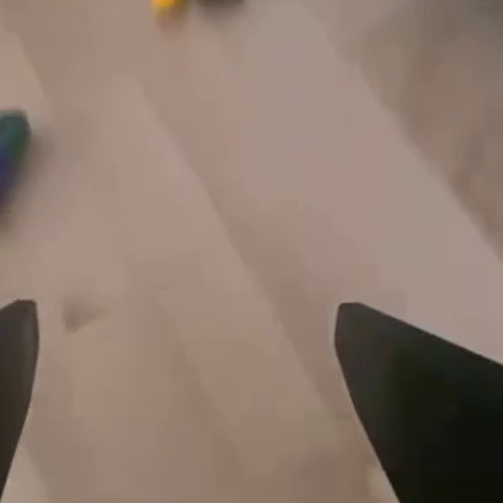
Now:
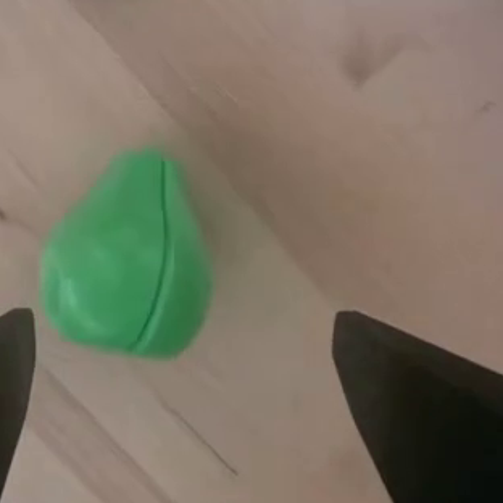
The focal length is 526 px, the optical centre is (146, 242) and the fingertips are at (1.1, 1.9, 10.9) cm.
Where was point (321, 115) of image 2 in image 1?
[49, 341]
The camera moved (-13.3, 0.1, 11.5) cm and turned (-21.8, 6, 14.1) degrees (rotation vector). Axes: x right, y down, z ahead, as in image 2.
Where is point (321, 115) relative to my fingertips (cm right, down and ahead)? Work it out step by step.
Match in image 1: (49, 341)
Lens distortion: small
Corrected for the turn = (49, 341) rotated by (21.8, -6, -14.1) degrees = (-6, 168)
Shift in x = -6 - 321 = -327 px
Pixels from centre = -6 - 146 = -152 px
Depth = (focal length * move right - pixels from centre * move ahead) / shift = (526 * (-13.3) - (-152) * 11.5) / (-327) = (-6995.8 - (-1748)) / (-327) = -5247.8 / (-327) = 16.0 cm
Right of the camera = (x - centre x) * depth / focal length = (321 - 146) * 16.0 / 526 = 5.3 cm
Down from the camera = (y - centre y) * depth / focal length = (115 - 242) * 16.0 / 526 = -3.9 cm
From the fingertips = (right, down, depth) - fingertips = (5.3, -3.9, 16.0) - (1.1, 1.9, 10.9) = (4.2, -5.8, 5.1) cm
If I closed now, would that point be between the fingertips? no
